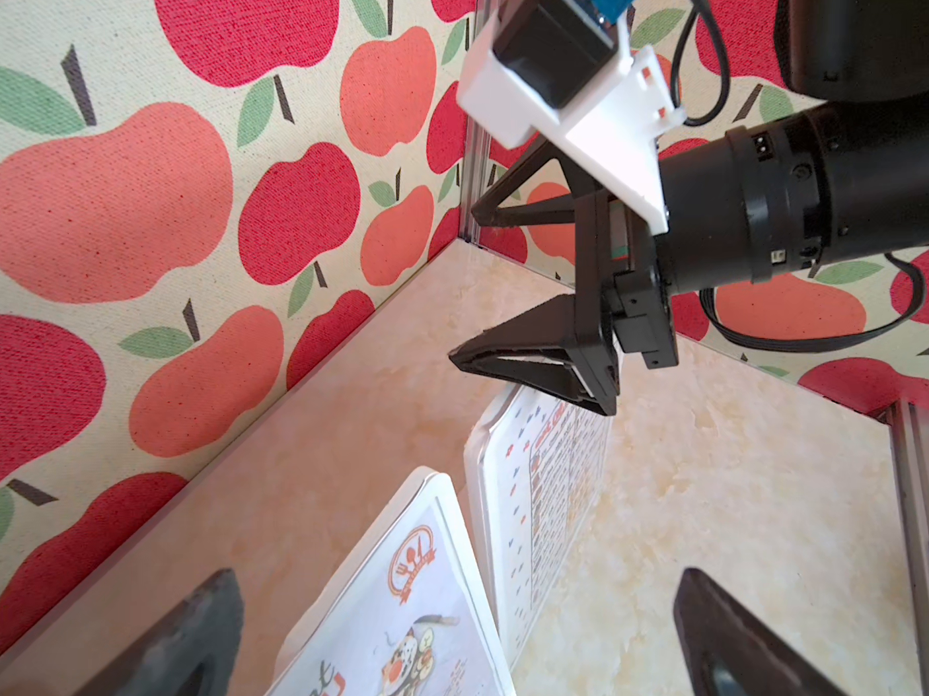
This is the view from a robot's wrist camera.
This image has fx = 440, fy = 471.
Estimate how far the food-photo menu at x=403, y=642 sits to the left or right of the gripper tips. Report lengths in centimeters.
left 2.5 cm
Please estimate the fingertips' distance from the black-lined table menu at x=535, y=499. Report lengths in centimeters.
roughly 21.9 cm
Along the line the hand is pointing, how far ahead of the fingertips does the food-photo menu at x=403, y=642 lie? Report lengths in centimeters.
roughly 5.8 cm
